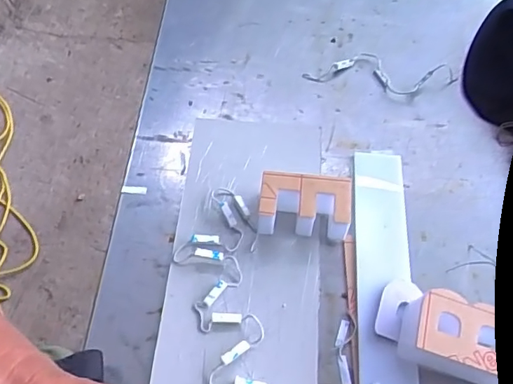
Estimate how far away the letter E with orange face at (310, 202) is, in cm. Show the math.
Endpoints: (258, 204), (352, 204)
Real span ≈ 8.8 cm
Span in pixels = 352 - 258 = 94 px
Focal length ≈ 510 px
Depth = focal length × real span / span in pixels = 510 × 8.8 / 94 = 47.7 cm
